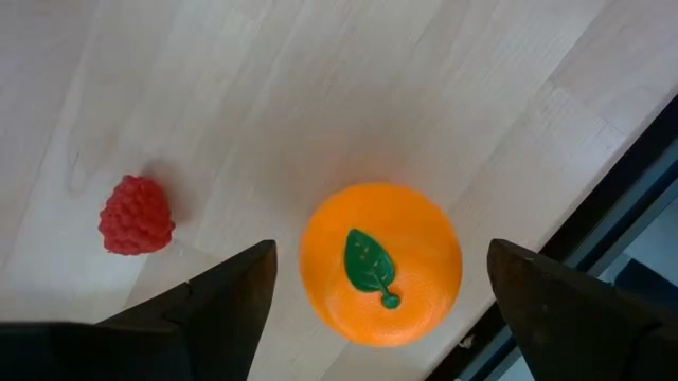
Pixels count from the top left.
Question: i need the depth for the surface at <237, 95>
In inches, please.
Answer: The surface at <237, 95> sits about 4.3 in away.

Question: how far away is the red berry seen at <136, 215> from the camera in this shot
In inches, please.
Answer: 4.4 in from the camera.

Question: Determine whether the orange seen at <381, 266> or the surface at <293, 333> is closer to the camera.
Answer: Should be the orange seen at <381, 266>.

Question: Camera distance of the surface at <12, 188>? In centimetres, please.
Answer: About 11.2 cm.

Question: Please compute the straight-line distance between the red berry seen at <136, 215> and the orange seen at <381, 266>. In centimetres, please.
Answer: Around 8.3 cm.

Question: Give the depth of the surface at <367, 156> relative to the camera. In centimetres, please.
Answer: Somewhere near 11.7 cm.

